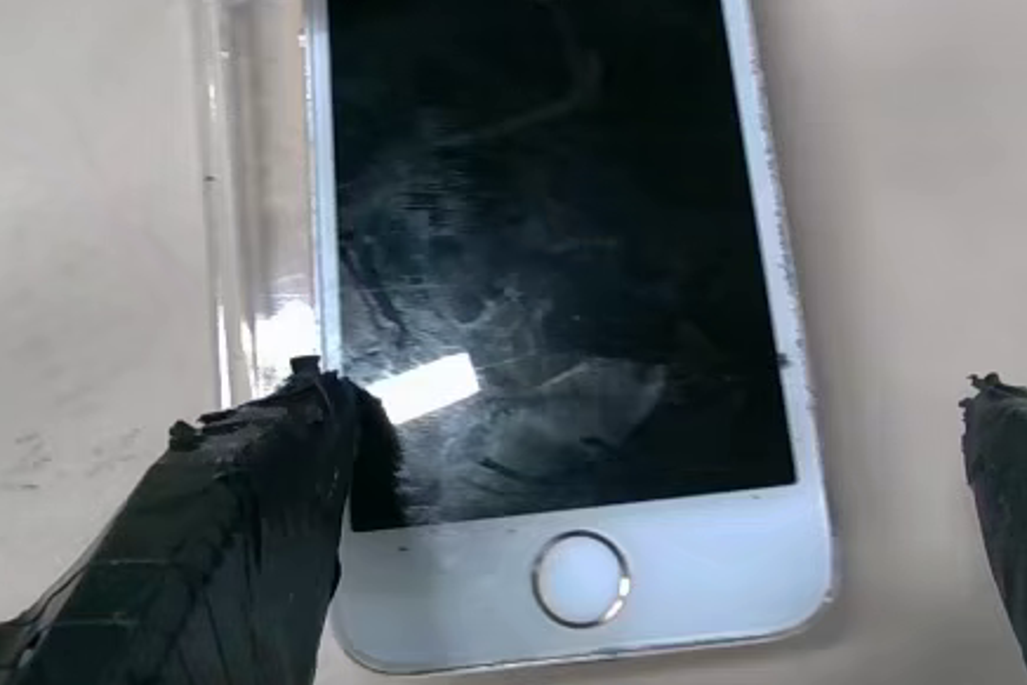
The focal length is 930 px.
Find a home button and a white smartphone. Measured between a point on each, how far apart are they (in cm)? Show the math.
Home button: at (582, 582), depth ≈ 9.7 cm
White smartphone: at (557, 267), depth ≈ 10.5 cm
Gap in the image plane ≈ 3.4 cm
Depth gap = 10.5 − 9.7 = 0.8 cm
Total distance = √(gap in the image plane² + depth gap²) = √(3.4² + 0.8²) = 3.5 cm
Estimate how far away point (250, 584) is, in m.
0.071
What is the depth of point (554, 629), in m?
0.097
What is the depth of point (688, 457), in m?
0.100
